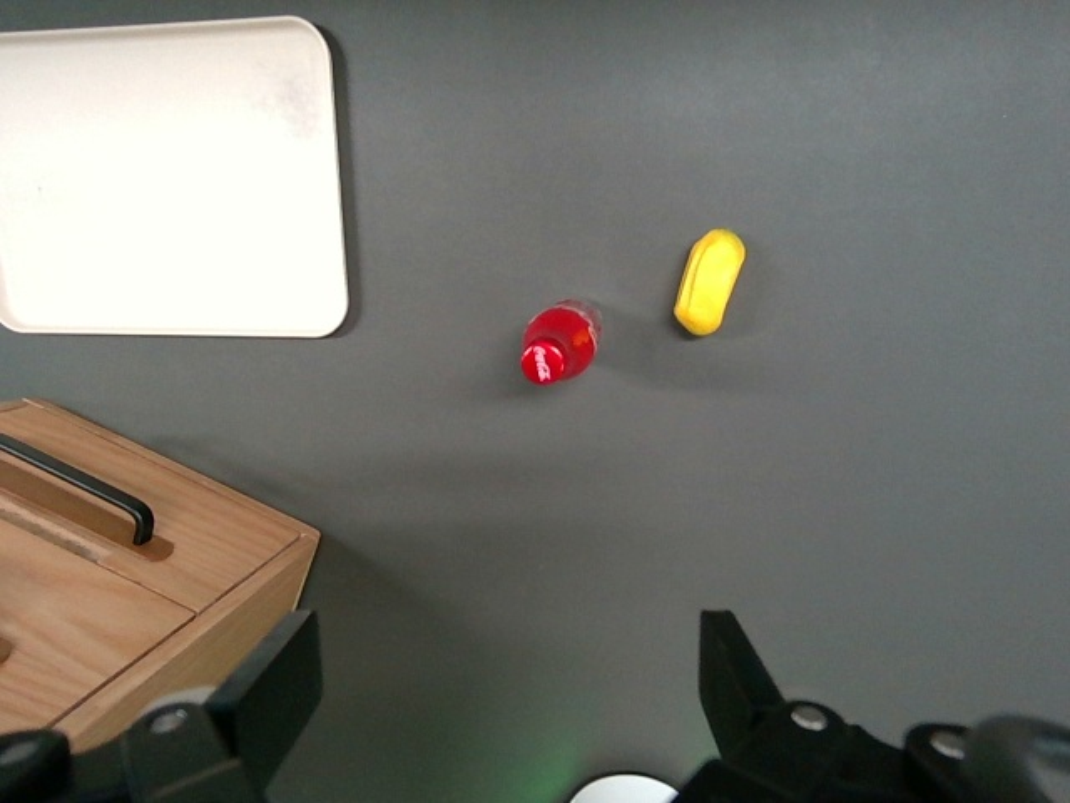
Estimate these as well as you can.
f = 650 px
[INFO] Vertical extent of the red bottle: 18.3 centimetres.
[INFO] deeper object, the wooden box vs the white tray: The white tray.
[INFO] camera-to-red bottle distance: 39.3 centimetres.
